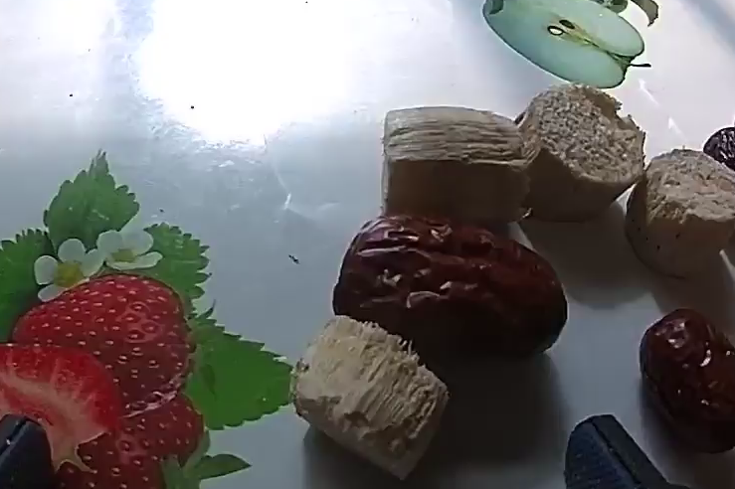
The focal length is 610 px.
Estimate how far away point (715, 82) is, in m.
0.174
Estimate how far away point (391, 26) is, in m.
0.182
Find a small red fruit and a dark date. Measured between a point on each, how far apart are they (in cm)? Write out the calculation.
Small red fruit: pixel (61, 390), depth ≈ 11.7 cm
Dark date: pixel (453, 286), depth ≈ 10.3 cm
Offset across the image ≈ 8.0 cm
Depth offset = 11.7 - 10.3 = 1.4 cm
Straight-line distance = √(offset across the image² + depth offset²) = √(8.0² + 1.4²) = 8.1 cm
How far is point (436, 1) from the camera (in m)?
0.191
